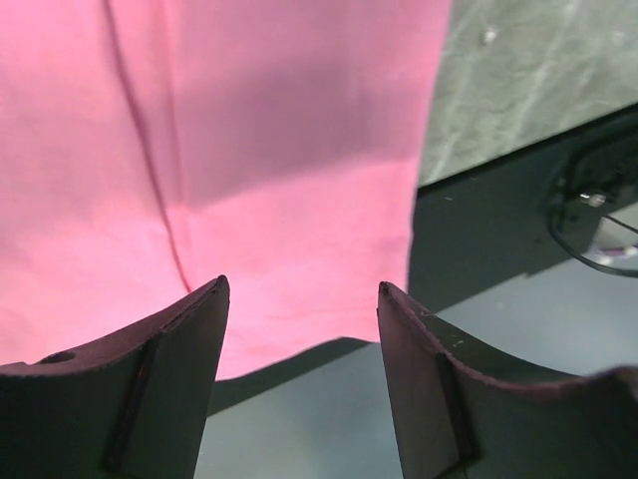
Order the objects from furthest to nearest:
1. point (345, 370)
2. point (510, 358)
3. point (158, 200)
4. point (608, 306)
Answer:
point (608, 306)
point (345, 370)
point (158, 200)
point (510, 358)

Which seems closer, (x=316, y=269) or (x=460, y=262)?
(x=316, y=269)

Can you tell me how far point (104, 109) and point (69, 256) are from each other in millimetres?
74

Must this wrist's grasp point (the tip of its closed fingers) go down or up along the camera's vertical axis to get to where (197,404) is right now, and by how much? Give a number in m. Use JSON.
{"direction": "down", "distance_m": 0.030}

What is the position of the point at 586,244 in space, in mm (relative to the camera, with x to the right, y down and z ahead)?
(227, 2, 326)

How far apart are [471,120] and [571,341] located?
36.0 centimetres

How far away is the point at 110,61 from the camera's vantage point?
0.142m

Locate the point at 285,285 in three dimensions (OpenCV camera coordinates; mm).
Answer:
(-19, 25, 228)

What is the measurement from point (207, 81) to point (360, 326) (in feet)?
0.614

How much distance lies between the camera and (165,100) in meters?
0.156

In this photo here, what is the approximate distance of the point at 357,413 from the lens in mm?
360

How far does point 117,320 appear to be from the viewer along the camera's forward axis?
21.0 cm

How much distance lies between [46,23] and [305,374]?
0.830ft

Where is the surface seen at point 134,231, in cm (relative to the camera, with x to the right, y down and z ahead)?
(-8.7, -0.5, 18.4)

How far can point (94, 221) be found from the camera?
0.175m

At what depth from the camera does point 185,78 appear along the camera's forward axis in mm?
154

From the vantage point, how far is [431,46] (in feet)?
0.593

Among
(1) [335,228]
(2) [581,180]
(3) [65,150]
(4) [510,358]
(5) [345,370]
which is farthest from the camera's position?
(5) [345,370]

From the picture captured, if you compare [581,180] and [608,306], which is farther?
[608,306]

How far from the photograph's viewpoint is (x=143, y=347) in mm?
82

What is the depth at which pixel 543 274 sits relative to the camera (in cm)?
33.3

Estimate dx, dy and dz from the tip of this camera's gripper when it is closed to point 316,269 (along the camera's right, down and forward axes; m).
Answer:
(0.005, -0.001, 0.079)

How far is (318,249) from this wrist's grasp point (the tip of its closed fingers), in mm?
74

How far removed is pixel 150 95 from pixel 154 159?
27 millimetres

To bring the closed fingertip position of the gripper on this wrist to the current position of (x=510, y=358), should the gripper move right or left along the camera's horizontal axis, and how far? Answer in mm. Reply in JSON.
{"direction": "right", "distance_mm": 45}

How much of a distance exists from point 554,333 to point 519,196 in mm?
231

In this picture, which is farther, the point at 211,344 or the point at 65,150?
the point at 65,150
